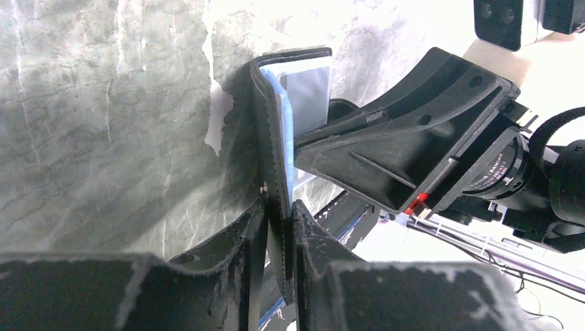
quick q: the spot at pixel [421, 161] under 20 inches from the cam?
yes
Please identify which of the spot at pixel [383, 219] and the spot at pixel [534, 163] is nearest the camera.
the spot at pixel [534, 163]
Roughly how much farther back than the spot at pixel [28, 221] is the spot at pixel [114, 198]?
0.9 inches
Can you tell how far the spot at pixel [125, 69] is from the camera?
4.4 inches
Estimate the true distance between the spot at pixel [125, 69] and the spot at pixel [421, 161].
6.5 inches
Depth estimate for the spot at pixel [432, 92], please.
7.6 inches
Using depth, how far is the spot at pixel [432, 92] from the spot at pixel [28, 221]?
8.4 inches
